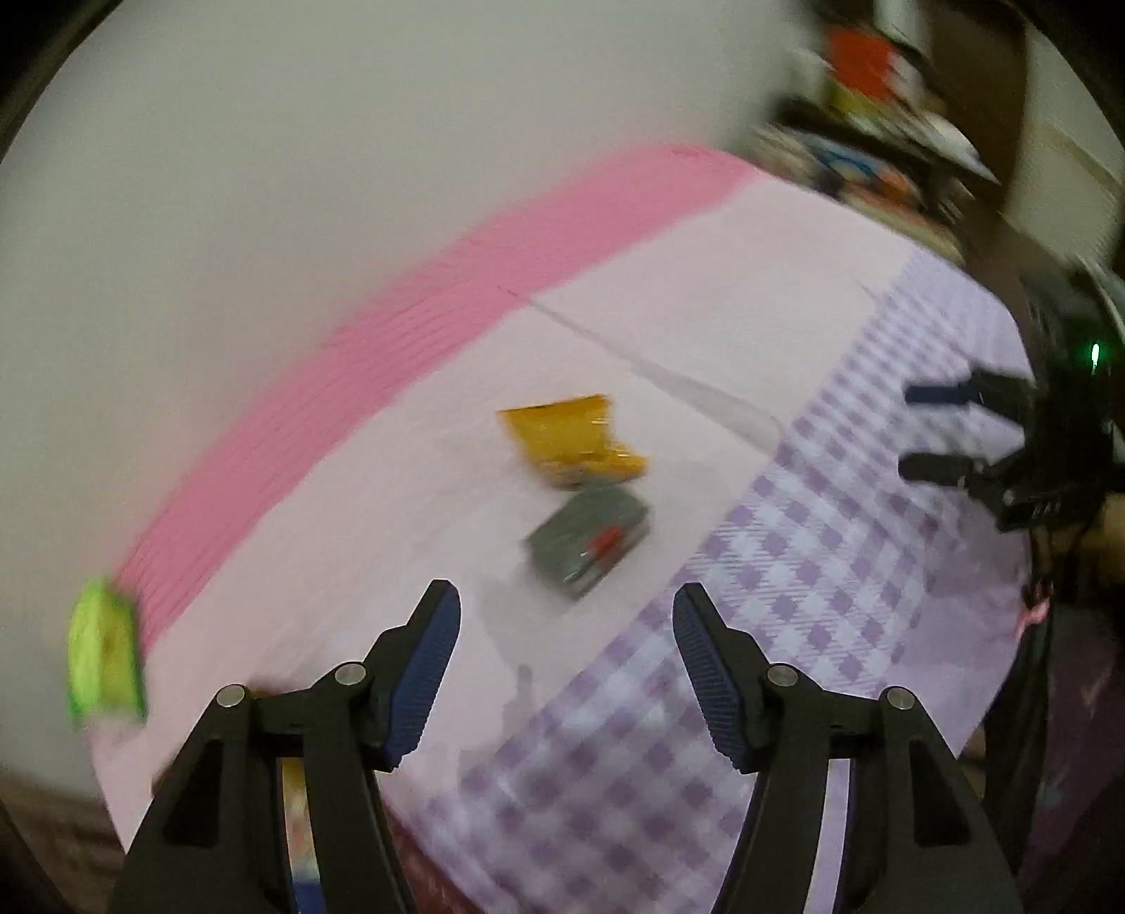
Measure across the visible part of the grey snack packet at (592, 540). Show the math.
Real span ≈ 4.2 cm
Opposite edges: (560, 507), (615, 564)
Span in pixels = √((615 - 560)² + (564 - 507)²) = 79 px
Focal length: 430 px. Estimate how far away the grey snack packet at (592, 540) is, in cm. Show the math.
Distance = focal length × real span / span in pixels = 430 × 4.2 / 79 = 22.9 cm
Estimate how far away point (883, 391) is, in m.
0.275
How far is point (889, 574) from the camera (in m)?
0.203
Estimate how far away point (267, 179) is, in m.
0.244
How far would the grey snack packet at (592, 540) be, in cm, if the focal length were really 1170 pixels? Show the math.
Distance = focal length × real span / span in pixels = 1170 × 4.2 / 79 = 62.2 cm
